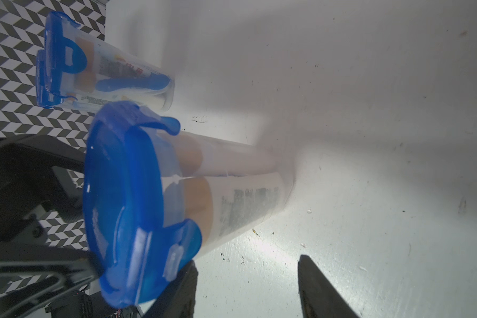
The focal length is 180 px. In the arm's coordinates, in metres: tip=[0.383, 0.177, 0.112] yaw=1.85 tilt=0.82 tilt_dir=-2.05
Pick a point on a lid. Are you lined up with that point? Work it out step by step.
Lid: at (142, 247)
Spot straight below the gripper: (300, 229)
Gap right in the image ≈ -0.009 m
Gap up in the image ≈ 0.020 m (measured in the arm's xy plane; from this camera angle, the point appears below the landing spot)
Image right, in the arm's axes = (cos(yaw), sin(yaw)) = (cos(1.85), sin(1.85)) = (-0.276, 0.961)
Image up, in the arm's axes = (-sin(yaw), cos(yaw)) = (-0.961, -0.276)
Move = gap right × image right + gap up × image up = -0.009 × (-0.276, 0.961) + 0.020 × (-0.961, -0.276) = (-0.017, -0.014) m
Target = tip + move = (0.383, 0.177) + (-0.017, -0.014) = (0.366, 0.163) m
Length of the move = √((-0.017)² + (-0.014)²) = 0.022 m
Lined up (within 0.02 m)? 0.022 ≥ 0.02, so no
